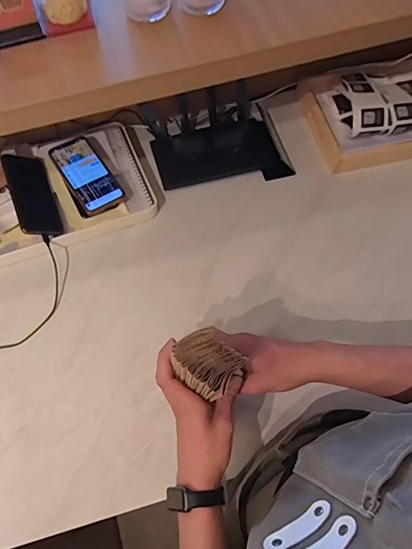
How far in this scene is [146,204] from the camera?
0.71 m

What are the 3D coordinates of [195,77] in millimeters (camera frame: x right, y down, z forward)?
(-20, -276, 603)

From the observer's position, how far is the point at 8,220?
2.194 ft

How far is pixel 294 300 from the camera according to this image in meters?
0.64

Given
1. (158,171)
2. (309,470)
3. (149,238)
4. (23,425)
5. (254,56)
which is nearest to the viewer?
(309,470)

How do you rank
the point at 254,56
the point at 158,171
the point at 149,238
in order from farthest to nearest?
the point at 158,171 > the point at 149,238 > the point at 254,56

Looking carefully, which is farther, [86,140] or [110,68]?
[86,140]

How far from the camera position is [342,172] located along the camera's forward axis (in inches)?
30.28

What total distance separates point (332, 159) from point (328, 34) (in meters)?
0.20

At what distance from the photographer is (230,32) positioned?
0.64 m

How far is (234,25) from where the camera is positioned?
2.125 feet

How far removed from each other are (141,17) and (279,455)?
664 millimetres

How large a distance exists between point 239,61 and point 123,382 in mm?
503

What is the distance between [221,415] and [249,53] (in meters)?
0.52

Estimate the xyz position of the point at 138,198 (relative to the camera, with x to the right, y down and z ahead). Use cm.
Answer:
(-12.9, -13.1, 71.3)

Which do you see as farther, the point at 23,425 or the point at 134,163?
the point at 134,163

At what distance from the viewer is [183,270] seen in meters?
0.66

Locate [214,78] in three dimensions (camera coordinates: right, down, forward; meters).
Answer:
(0.007, -0.277, 0.610)

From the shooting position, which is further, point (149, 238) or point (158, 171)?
point (158, 171)

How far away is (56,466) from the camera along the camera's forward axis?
18.99 inches

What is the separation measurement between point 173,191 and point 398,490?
0.60 m

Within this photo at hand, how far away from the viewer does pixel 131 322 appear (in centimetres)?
60.0

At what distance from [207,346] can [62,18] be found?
0.55 meters
